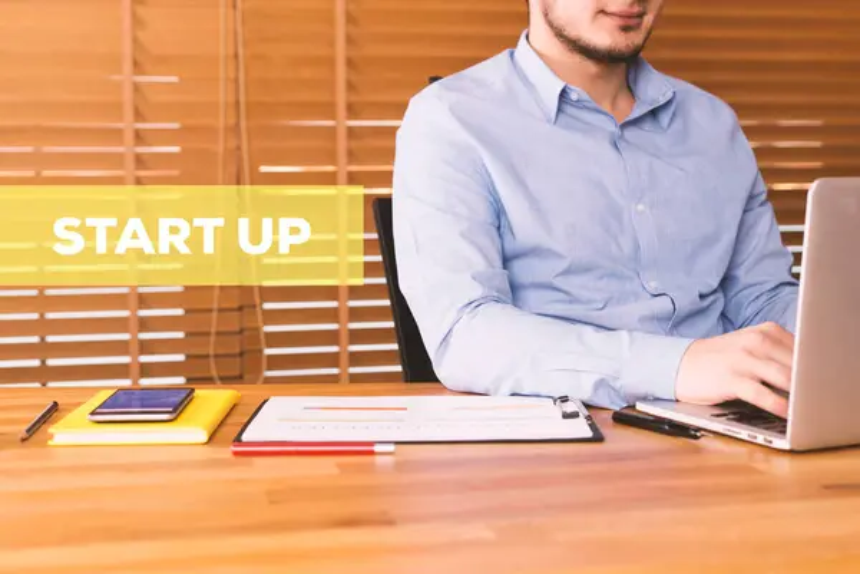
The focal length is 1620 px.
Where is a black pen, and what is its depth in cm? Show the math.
Position in the image: (657, 425)
Endpoints: (612, 415), (701, 435)
Apparent size = √((701 - 612)² + (435 - 415)²) = 91 px
Actual size ≈ 7.9 cm
Depth = focal length · actual size / apparent size = 1620 · 7.9 / 91 = 140.6 cm
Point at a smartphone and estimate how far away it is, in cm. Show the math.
Position in the image: (142, 405)
Endpoints: (89, 413), (192, 396)
Apparent size = √((192 - 89)² + (413 - 396)²) = 104 px
Actual size ≈ 9.2 cm
Depth = focal length · actual size / apparent size = 1620 · 9.2 / 104 = 143.3 cm
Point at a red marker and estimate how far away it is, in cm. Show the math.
Position in the image: (311, 448)
Endpoints: (231, 448), (393, 448)
Apparent size = 393 - 231 = 162 px
Actual size ≈ 13.3 cm
Depth = focal length · actual size / apparent size = 1620 · 13.3 / 162 = 133.0 cm
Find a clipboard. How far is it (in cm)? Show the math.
Position in the image: (417, 419)
Endpoints: (245, 422), (595, 422)
Apparent size = 595 - 245 = 350 px
Actual size ≈ 30.9 cm
Depth = focal length · actual size / apparent size = 1620 · 30.9 / 350 = 143.0 cm
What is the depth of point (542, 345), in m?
1.61
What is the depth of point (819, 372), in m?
1.28
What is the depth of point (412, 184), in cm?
186.0
